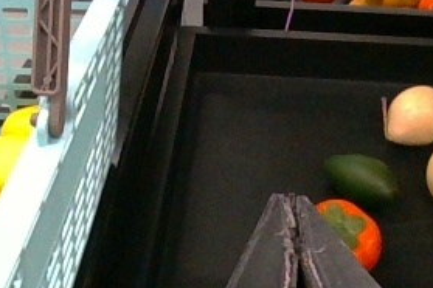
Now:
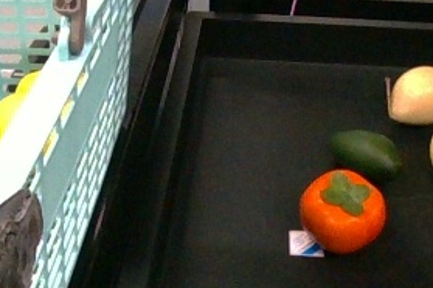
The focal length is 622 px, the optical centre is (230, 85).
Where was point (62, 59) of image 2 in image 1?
[42, 144]
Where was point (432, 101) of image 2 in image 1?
[428, 122]
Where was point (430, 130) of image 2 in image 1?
[427, 152]
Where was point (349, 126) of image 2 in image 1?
[345, 147]
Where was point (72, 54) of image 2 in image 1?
[52, 138]
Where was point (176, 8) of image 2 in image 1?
[169, 22]
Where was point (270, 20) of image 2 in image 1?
[265, 36]
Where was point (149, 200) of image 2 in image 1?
[140, 235]
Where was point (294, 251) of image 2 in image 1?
hidden
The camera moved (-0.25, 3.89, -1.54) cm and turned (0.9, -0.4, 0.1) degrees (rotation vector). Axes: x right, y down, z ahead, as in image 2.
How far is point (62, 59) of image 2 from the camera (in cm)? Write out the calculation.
In image 1: (42, 144)
Lens distortion: small
With the camera's turn undone = (42, 144) rotated by (-0.9, 0.4, -0.1) degrees = (47, 154)
Parallax in y = 154 − 59 = 95 px
Pixels from centre = 154 − 85 = 69 px
Depth = (focal length × move down − pixels from centre × move ahead) ÷ parallax = (622 × 3.89 − 69 × (-1.54)) ÷ 95 = (2419.58 − (-106.26)) ÷ 95 = 2525.84 ÷ 95 = 26.6 cm
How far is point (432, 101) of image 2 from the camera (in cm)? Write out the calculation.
In image 1: (428, 122)
Lens distortion: small
With the camera's turn undone = (428, 122) rotated by (-0.9, 0.4, -0.1) degrees = (433, 132)
Parallax in y = 132 − 101 = 31 px
Pixels from centre = 132 − 85 = 47 px
Depth = (focal length × move down − pixels from centre × move ahead) ÷ parallax = (622 × 3.89 − 47 × (-1.54)) ÷ 31 = (2419.58 − (-72.38)) ÷ 31 = 2491.96 ÷ 31 = 80.4 cm
